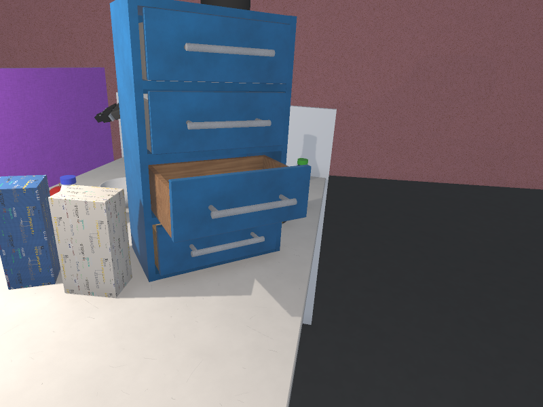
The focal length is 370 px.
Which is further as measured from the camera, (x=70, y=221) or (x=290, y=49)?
(x=290, y=49)

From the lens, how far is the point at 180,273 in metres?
0.714

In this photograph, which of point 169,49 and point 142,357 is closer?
point 142,357

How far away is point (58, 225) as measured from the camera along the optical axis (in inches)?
23.30

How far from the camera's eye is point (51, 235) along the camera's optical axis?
2.178 feet

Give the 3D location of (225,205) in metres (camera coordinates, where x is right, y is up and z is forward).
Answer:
(-0.074, -0.004, 0.586)

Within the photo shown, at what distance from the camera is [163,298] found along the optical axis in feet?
2.105

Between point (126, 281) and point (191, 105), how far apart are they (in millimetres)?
340

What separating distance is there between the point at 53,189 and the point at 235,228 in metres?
0.601

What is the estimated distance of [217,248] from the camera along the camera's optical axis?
68.3 centimetres

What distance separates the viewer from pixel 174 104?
1.927 ft

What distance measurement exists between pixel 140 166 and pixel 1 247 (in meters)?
0.271

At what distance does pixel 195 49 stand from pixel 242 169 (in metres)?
0.273

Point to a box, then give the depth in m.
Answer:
[91,239], 0.597 m

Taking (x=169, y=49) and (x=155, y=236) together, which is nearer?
(x=169, y=49)

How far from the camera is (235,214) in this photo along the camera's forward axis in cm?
55.9

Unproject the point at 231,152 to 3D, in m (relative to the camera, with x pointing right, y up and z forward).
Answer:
(-0.074, 0.094, 0.683)

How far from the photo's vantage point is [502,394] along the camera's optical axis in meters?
1.329
